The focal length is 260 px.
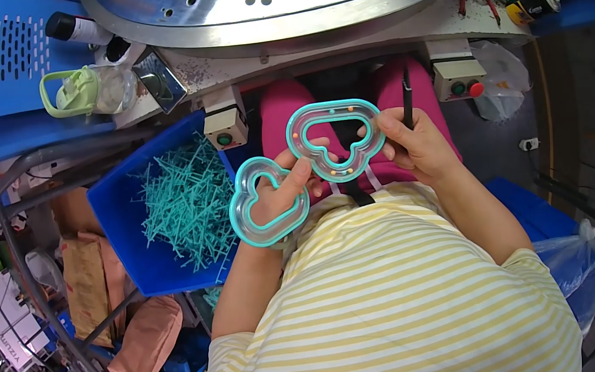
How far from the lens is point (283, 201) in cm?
30.0

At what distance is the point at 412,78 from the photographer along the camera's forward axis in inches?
18.11

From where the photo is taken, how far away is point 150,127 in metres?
1.60

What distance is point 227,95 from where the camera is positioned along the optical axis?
21.93 inches

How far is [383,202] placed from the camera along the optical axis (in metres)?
0.34

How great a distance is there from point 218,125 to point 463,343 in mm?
572

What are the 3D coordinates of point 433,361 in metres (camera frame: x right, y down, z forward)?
(0.112, 0.137, 0.149)

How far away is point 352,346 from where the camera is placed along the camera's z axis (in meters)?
0.19

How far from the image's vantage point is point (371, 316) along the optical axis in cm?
19.9

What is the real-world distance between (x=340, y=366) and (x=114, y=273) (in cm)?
173.6

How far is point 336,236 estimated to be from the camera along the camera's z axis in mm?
333

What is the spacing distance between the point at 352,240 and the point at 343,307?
9.7 centimetres

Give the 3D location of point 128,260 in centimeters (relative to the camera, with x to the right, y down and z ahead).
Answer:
(-76.6, 34.8, 97.4)

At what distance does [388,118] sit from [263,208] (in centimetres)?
17.8

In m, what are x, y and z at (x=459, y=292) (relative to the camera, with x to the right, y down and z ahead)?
(0.142, 0.089, 0.177)

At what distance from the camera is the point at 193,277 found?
102.6cm

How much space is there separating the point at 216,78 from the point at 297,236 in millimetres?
359
